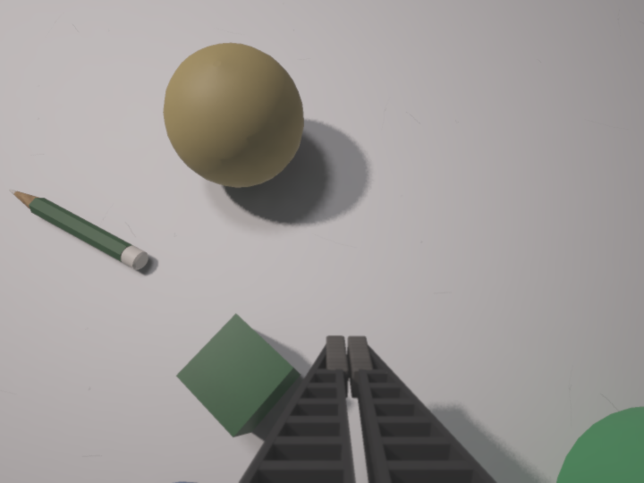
<question>how far away is the ball near (233, 114) from the camera in this shot
(in centimeters) Leave out the unit.</question>
<answer>16.1</answer>
<question>which one is more distant the pencil near (84, 230) or the cube near (238, 377)</question>
<answer>pencil</answer>
<question>Can you tell how far the point at (33, 413) is from the camera (centimeters)? Leave out the unit.</question>
<answer>17.4</answer>
